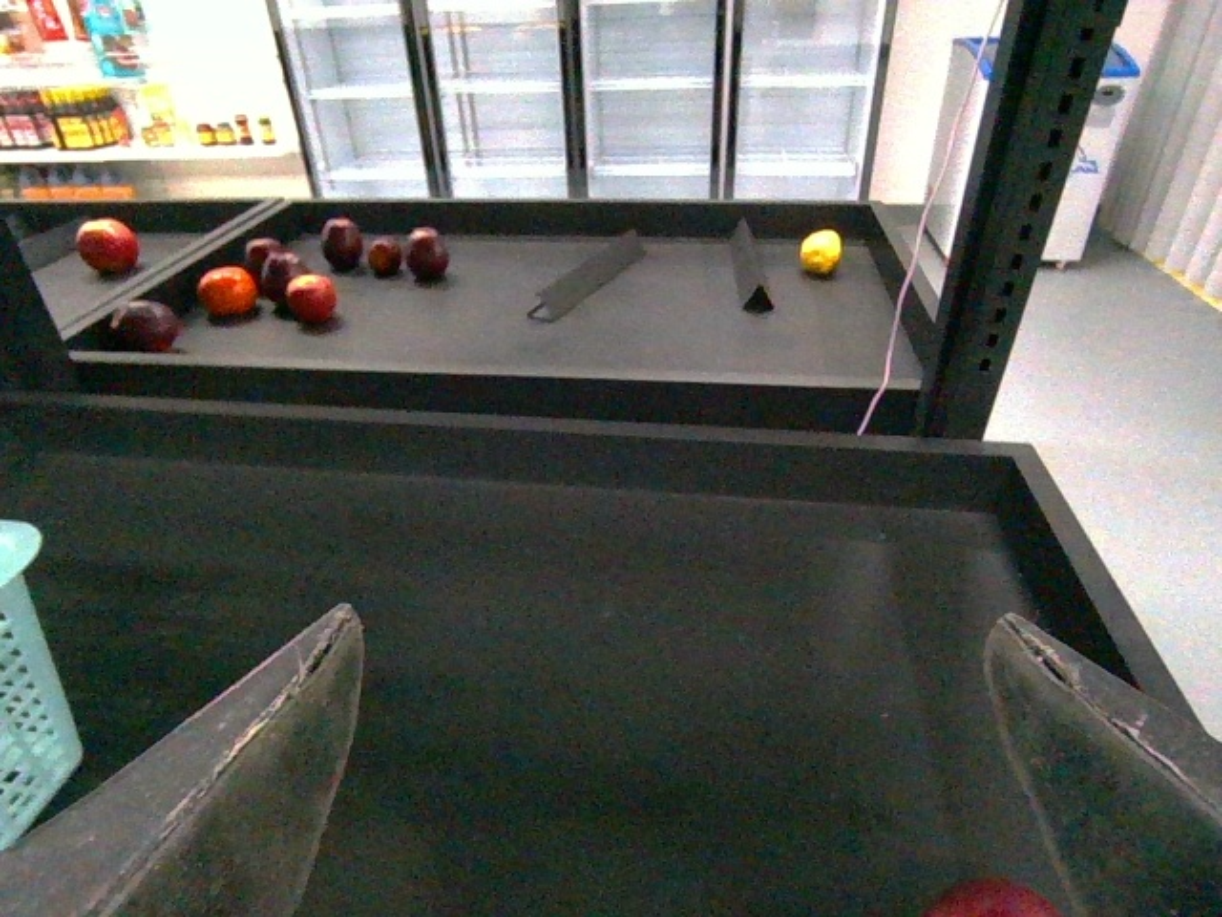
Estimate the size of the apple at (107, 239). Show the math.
True span ≈ 10.3 cm
Opposite edges: (107, 218), (107, 274)
Span in the image = 274 - 218 = 56 px
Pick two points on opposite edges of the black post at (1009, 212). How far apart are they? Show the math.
True span ≈ 7.3 cm
Opposite edges: (965, 198), (1048, 225)
Span in the image = √((1048 - 965)² + (225 - 198)²) = 87 px
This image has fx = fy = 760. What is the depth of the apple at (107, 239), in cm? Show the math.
Distance from the camera = focal length × true span / span in the image = 760 × 10.3 / 56 = 139.8 cm
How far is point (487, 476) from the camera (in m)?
0.835
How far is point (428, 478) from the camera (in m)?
0.845
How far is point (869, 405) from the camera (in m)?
0.849
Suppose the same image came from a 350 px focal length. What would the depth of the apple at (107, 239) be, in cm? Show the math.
Distance from the camera = focal length × true span / span in the image = 350 × 10.3 / 56 = 64.4 cm
